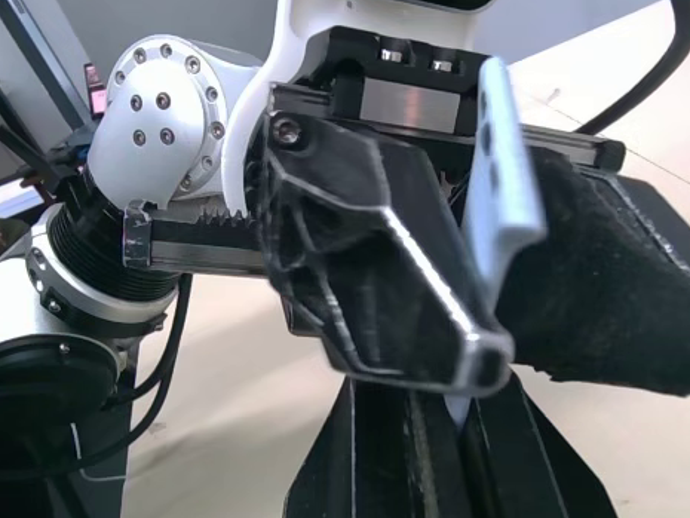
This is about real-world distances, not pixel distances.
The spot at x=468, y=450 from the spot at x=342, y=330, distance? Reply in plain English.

The real-world distance between the spot at x=468, y=450 and the spot at x=342, y=330 is approximately 0.020 m.

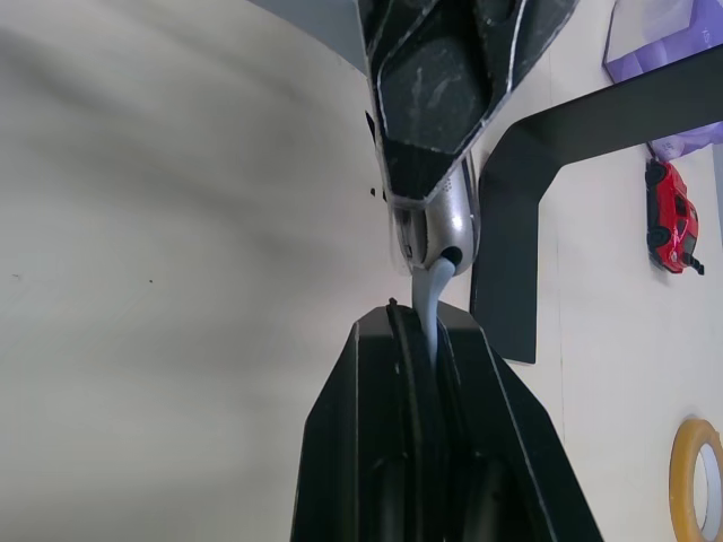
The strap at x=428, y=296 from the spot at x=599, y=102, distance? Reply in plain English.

The real-world distance between the strap at x=428, y=296 and the spot at x=599, y=102 is approximately 0.164 m.

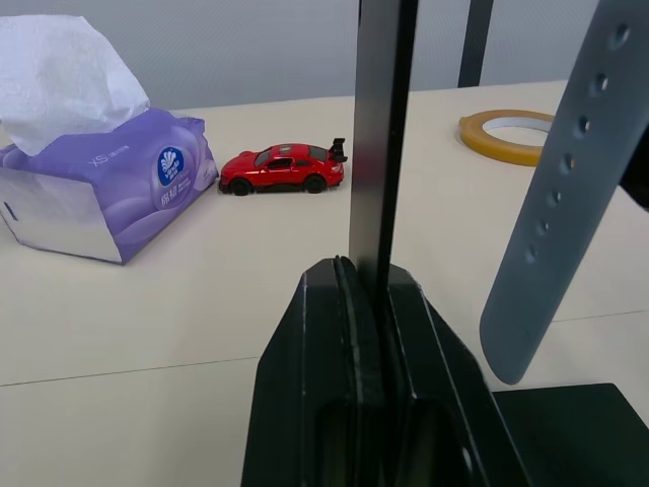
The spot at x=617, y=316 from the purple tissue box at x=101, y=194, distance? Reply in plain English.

The real-world distance between the spot at x=617, y=316 and the purple tissue box at x=101, y=194 is approximately 0.278 m.

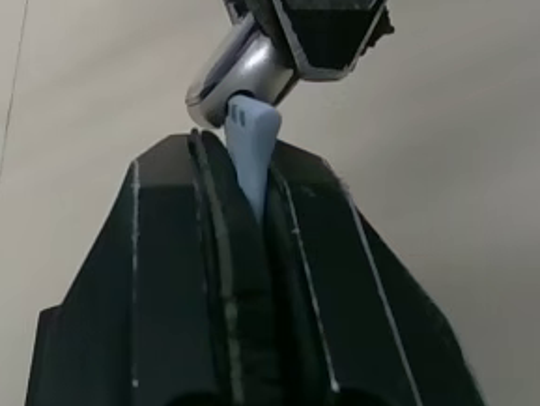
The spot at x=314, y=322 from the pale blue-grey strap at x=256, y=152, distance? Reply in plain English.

The real-world distance between the spot at x=314, y=322 and the pale blue-grey strap at x=256, y=152 is approximately 0.022 m.

